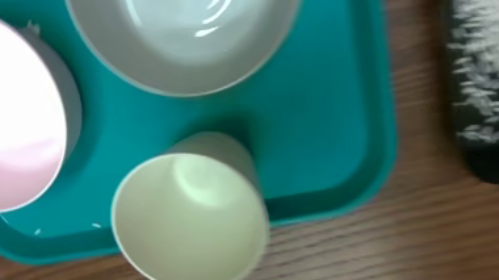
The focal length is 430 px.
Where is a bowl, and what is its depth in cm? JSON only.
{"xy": [185, 11], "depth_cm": 25.2}
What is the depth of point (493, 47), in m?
0.248
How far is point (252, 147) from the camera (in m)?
0.282
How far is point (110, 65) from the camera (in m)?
0.222
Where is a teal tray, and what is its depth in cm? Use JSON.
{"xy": [307, 112], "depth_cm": 27.1}
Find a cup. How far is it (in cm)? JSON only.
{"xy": [188, 208], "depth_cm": 24.7}
